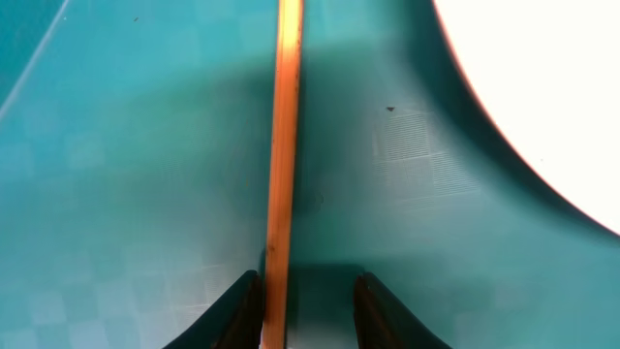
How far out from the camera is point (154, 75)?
9.7 centimetres

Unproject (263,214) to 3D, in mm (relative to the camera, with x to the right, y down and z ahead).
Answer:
(-14, 13, 98)

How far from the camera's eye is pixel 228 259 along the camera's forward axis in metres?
0.101

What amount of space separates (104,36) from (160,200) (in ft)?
0.177

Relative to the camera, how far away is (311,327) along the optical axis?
0.100 m

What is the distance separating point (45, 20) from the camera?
0.319 feet

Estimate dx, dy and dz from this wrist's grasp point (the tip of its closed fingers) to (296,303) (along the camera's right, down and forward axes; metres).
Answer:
(-0.003, 0.007, 0.005)

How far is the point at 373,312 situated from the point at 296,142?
0.051 m

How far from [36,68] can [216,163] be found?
0.216ft

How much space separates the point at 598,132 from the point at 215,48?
0.112 metres

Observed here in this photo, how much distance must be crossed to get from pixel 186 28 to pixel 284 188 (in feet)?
0.188

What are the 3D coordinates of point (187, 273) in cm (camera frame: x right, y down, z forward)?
(-3.9, 3.3, 10.2)

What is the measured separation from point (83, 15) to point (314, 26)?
72 mm

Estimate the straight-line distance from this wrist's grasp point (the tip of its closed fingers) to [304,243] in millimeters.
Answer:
13

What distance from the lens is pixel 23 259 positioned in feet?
0.348

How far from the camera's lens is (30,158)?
0.337 feet

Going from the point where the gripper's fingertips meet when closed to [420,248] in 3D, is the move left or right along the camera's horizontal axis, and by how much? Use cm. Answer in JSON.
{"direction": "right", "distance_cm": 3.5}

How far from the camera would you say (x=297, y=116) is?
94 millimetres

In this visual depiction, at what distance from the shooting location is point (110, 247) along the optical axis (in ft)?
0.339

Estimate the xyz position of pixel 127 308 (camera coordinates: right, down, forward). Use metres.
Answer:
(-0.060, 0.046, 0.105)

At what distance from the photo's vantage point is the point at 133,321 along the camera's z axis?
4.14 inches
